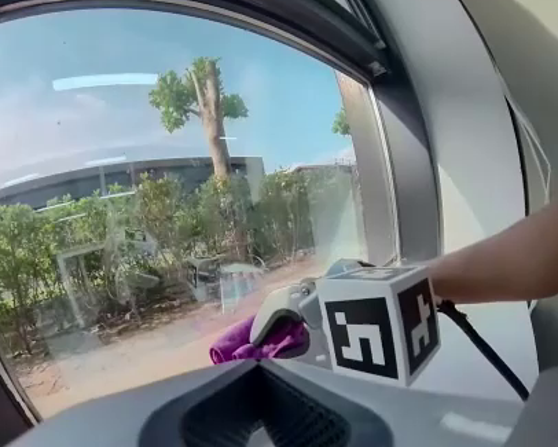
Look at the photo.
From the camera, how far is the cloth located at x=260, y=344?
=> 0.226 m
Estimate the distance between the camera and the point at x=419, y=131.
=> 0.527 m
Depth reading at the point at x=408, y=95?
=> 0.524 m
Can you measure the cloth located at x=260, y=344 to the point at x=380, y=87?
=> 0.744 m
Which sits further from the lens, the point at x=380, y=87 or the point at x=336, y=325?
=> The point at x=380, y=87
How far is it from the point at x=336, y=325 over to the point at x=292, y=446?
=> 0.084 m
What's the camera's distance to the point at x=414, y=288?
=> 0.114 m
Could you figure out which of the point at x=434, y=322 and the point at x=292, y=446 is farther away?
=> The point at x=434, y=322
